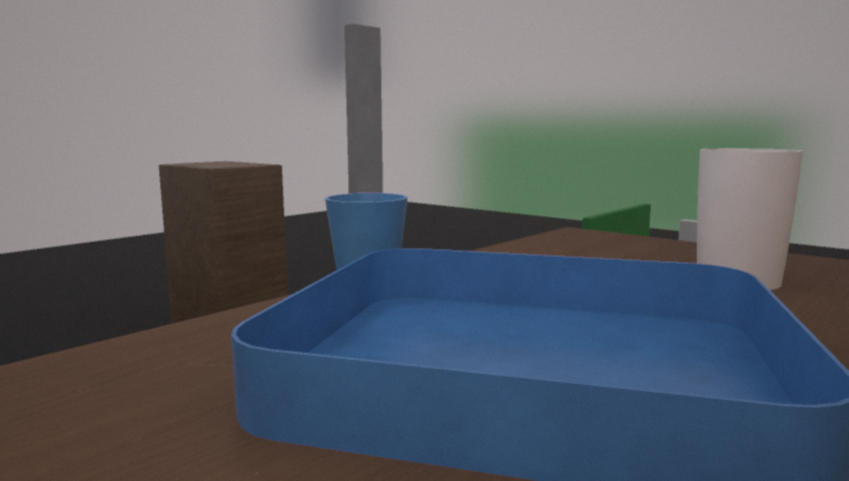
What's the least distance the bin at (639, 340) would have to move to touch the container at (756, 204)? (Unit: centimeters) 12.8
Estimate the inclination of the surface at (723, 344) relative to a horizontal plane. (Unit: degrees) 0
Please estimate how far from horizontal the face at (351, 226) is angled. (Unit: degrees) 82
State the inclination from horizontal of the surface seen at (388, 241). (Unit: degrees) 82
